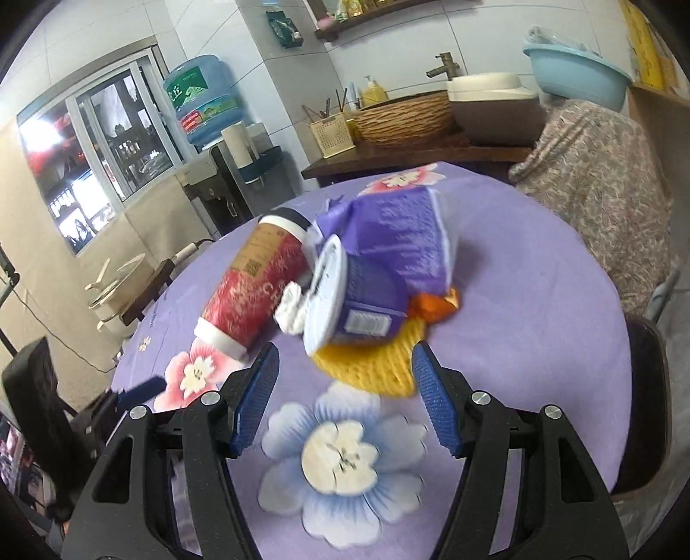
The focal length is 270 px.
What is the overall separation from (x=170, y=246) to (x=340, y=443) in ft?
3.894

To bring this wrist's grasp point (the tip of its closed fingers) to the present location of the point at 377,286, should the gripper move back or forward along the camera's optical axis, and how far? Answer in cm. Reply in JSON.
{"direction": "forward", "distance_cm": 5.6}

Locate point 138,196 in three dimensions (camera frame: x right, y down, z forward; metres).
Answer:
(-0.912, -0.364, 0.864)

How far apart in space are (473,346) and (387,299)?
0.085 meters

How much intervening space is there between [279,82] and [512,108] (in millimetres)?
810

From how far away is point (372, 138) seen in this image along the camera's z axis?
0.764 m

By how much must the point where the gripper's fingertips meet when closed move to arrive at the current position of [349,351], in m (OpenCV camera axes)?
(0.003, 0.023, 0.083)

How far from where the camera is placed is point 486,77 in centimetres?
40.2

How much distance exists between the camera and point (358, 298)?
0.580ft

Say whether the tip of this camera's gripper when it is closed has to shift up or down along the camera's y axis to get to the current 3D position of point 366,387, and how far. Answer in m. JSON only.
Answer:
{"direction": "down", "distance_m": 0.046}

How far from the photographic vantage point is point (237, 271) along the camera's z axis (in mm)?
271

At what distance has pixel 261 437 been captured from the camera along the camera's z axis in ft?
0.640

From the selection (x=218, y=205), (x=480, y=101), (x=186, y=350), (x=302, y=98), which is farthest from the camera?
(x=218, y=205)

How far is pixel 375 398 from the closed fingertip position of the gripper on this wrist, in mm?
90

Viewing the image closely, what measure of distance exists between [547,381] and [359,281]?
0.161 meters

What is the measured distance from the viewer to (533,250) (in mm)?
227

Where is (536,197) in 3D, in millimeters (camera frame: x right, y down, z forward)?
(484, -205, 524)

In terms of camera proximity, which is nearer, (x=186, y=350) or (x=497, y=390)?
(x=497, y=390)

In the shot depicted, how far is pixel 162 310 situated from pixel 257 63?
36.31 inches

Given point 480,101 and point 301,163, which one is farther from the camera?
point 301,163

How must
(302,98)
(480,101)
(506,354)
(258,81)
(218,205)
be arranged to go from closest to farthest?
(506,354)
(480,101)
(258,81)
(302,98)
(218,205)

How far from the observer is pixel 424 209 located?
0.645ft

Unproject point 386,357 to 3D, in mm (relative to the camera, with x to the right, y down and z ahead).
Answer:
(32, 60, 197)

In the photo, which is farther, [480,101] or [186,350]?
[480,101]

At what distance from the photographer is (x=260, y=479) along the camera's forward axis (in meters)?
0.162

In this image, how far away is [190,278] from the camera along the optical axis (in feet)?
1.619

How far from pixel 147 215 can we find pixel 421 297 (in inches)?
46.99
